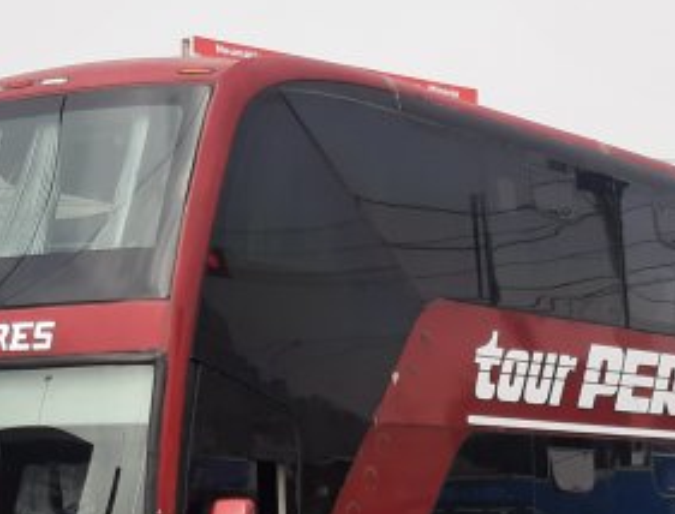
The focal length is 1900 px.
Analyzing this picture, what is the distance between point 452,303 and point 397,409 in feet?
2.74

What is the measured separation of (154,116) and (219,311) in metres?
1.03

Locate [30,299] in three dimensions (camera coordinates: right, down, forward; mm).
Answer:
(-1458, 201, 9083)

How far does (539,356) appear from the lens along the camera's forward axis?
1123 centimetres

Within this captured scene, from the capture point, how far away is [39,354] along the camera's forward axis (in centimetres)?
891

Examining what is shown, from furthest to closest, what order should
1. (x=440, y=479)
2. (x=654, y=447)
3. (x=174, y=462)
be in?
(x=654, y=447) → (x=440, y=479) → (x=174, y=462)

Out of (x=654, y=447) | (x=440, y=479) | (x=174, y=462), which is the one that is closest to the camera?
(x=174, y=462)

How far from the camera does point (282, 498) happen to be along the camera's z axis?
30.3 feet

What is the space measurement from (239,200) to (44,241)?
3.13ft

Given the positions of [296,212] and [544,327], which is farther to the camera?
[544,327]

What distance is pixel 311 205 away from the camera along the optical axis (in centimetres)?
970

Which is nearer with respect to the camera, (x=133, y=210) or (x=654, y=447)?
(x=133, y=210)

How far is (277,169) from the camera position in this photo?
956 cm

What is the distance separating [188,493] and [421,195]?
104 inches

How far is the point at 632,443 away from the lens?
1203 centimetres

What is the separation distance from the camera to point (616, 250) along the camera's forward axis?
1216cm

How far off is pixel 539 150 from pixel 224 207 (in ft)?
10.3

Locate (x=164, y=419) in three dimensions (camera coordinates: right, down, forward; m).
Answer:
(-0.79, 0.74, 8.64)

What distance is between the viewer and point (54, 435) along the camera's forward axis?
8.81m

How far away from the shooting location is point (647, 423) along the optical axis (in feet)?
40.0

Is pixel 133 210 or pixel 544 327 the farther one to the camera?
pixel 544 327

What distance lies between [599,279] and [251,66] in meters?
3.35

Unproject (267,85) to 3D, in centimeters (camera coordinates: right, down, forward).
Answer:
(-35, -86, 957)
